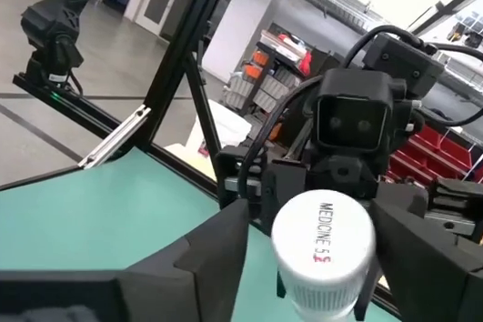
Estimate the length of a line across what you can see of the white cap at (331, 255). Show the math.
Actual size ≈ 3.0 cm
Edge pixels: (276, 255), (372, 255)
Apparent size = 372 − 276 = 96 px
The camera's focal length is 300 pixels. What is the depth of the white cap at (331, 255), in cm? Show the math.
Distance = focal length × actual size ÷ apparent size = 300 × 3.0 ÷ 96 = 9.4 cm
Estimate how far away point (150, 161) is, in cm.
56.7
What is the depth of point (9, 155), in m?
1.55
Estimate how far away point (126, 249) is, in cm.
37.0
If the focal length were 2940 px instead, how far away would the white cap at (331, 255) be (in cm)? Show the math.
Distance = focal length × actual size ÷ apparent size = 2940 × 3.0 ÷ 96 = 91.9 cm
